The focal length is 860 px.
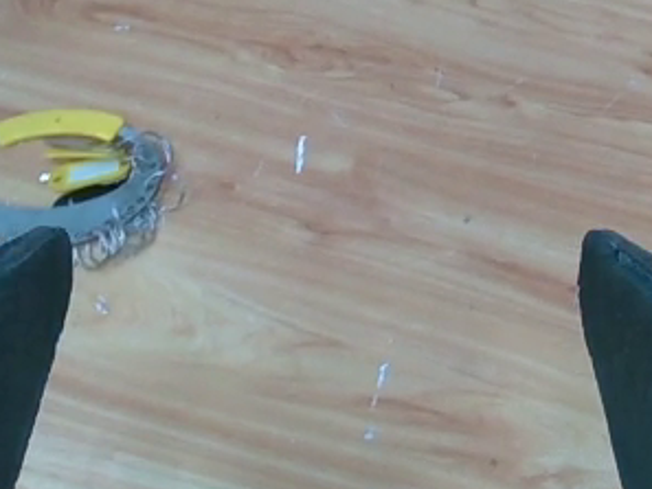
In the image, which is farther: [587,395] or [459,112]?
[459,112]

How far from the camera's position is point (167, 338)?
0.475 meters

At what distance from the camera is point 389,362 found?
46.7cm

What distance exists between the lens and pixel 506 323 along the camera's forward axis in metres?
0.473

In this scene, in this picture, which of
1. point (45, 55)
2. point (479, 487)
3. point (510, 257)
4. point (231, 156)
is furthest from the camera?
point (45, 55)

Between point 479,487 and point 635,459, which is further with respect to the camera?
point 479,487

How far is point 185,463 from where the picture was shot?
0.449m

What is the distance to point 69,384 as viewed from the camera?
1.532 ft

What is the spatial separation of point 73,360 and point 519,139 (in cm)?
28.7

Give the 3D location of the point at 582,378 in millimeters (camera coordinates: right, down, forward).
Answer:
(137, 70, 460)

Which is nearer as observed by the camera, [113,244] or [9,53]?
[113,244]

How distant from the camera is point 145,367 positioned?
470 millimetres

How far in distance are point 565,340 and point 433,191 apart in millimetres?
113

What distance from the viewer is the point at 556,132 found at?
0.521 meters

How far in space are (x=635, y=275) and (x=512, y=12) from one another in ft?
1.555

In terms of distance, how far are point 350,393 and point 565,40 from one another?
0.893 feet

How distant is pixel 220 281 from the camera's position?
488 mm

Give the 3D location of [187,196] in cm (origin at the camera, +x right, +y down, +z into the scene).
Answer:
(-8.1, -3.0, 51.0)

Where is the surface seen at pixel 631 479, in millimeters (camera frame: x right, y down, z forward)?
(44, 34, 127)

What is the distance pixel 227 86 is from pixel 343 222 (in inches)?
4.78

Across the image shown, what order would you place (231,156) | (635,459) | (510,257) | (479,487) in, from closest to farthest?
(635,459) → (479,487) → (510,257) → (231,156)

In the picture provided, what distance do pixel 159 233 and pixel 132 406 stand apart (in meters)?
0.099

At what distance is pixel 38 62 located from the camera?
55.3 centimetres
